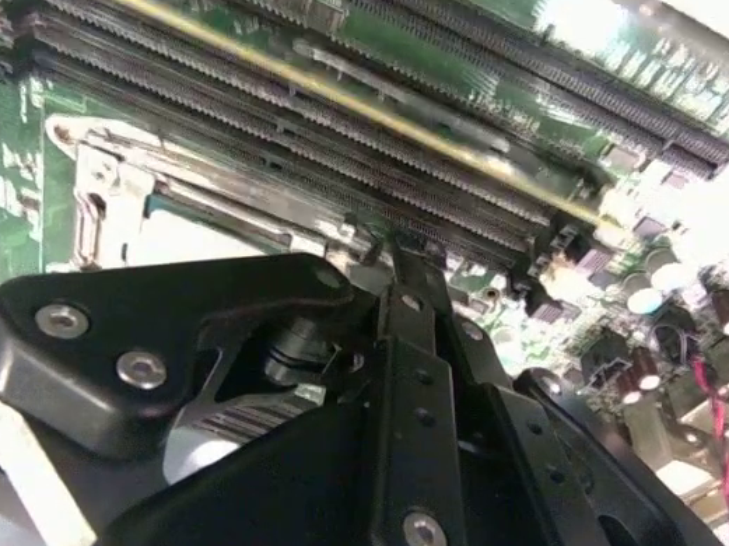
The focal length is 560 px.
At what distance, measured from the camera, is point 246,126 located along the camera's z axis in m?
0.139

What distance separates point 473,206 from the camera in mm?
143

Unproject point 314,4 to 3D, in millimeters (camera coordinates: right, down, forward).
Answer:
(-11, -58, 121)

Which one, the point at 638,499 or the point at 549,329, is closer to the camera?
the point at 638,499

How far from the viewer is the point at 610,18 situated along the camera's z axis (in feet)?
0.375

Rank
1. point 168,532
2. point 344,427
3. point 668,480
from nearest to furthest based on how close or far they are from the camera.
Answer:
point 168,532, point 344,427, point 668,480

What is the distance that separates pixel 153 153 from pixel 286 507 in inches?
4.38

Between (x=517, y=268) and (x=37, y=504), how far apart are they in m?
0.120

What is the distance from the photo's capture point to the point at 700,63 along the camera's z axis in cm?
11.7

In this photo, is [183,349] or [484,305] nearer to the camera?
[183,349]

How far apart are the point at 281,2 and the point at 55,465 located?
0.333 feet

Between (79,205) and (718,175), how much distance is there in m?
0.167

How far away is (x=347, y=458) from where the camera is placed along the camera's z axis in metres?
0.077

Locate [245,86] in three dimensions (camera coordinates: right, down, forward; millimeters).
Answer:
(-28, -44, 132)

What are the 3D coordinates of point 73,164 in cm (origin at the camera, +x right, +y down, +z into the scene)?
(-8.2, -3.0, 15.6)

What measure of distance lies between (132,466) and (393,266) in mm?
89

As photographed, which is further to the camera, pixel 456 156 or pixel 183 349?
pixel 456 156

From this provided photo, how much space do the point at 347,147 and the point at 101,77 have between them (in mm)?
62

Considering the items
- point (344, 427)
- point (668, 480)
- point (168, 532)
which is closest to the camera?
point (168, 532)

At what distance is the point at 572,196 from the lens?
13.5cm

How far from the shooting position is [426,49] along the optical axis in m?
0.123

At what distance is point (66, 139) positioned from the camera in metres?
0.150

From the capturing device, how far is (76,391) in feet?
0.209
